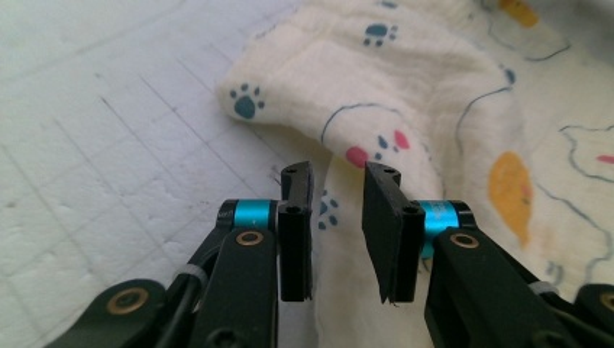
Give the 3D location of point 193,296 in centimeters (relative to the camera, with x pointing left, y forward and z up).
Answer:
(2.2, 6.1, -2.4)

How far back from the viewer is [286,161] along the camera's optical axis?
0.415 ft

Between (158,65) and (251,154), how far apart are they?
6.7cm

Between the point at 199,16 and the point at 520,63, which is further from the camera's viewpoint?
the point at 520,63

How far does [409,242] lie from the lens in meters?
0.08

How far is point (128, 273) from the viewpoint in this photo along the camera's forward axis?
0.11 metres

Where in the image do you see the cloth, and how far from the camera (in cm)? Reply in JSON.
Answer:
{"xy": [377, 109], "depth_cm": 14.3}

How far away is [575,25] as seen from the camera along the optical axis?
224mm

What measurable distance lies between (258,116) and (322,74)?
0.134ft

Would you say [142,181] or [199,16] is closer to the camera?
[142,181]

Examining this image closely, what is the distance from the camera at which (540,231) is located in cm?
12.8

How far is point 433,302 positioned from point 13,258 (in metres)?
0.13

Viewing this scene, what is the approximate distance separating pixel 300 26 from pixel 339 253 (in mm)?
125

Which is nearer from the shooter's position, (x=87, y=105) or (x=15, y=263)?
(x=15, y=263)

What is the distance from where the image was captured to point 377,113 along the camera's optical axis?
140 mm

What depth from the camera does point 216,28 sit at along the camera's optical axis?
17.0 cm

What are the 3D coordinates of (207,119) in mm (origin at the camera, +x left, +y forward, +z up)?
(45, 141, 24)

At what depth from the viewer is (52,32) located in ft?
0.50
